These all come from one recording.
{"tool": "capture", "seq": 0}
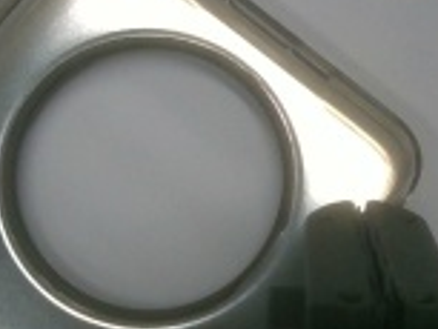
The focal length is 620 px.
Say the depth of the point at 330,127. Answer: around 0.106 m
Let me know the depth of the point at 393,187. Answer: around 0.108 m
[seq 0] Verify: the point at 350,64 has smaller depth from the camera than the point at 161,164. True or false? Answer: false
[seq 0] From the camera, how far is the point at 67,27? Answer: around 0.129 m
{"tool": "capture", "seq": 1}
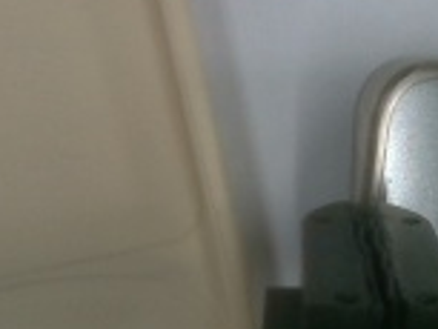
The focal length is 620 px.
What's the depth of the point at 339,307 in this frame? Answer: around 0.071 m
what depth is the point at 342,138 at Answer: around 0.106 m
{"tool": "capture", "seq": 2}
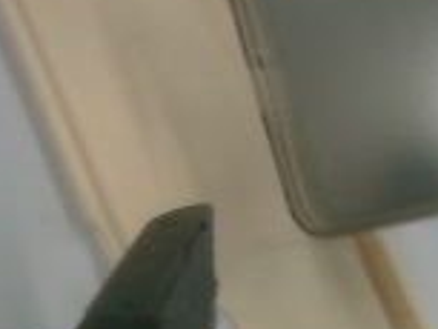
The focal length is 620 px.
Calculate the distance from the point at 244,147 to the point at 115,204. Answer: around 0.045 m
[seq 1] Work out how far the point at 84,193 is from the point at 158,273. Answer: around 0.020 m
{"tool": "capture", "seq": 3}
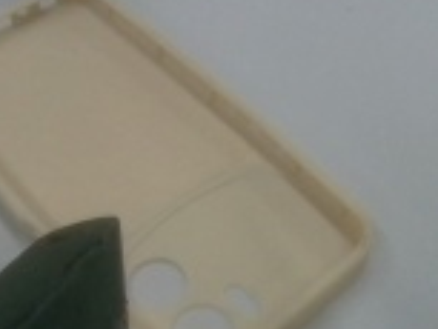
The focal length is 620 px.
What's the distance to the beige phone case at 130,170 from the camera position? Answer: around 0.216 m
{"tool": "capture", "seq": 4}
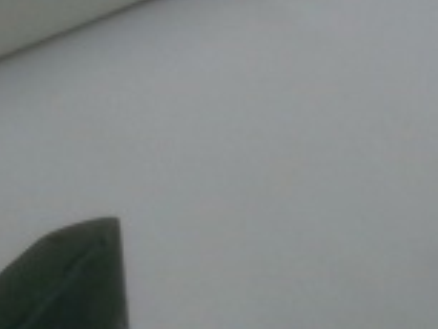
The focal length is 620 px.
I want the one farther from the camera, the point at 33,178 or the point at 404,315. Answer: the point at 33,178
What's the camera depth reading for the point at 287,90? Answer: around 0.311 m
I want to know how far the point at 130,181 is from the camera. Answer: around 0.276 m
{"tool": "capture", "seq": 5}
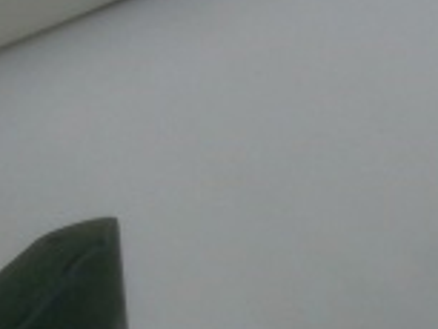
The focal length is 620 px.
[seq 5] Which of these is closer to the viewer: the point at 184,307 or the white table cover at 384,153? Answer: the point at 184,307
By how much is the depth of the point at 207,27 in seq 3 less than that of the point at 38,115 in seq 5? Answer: 0.050 m
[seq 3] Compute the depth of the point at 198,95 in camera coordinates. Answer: around 0.235 m
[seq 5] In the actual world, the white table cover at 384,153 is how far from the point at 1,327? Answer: around 0.221 m
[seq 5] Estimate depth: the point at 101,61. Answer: around 0.334 m
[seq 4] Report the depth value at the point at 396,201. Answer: around 0.252 m
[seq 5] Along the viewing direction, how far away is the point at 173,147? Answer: around 0.285 m
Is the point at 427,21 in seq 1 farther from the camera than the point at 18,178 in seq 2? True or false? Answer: false
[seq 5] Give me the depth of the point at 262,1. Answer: around 0.361 m
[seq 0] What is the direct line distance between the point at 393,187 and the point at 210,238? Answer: around 0.034 m
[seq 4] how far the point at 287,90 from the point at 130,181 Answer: around 0.091 m
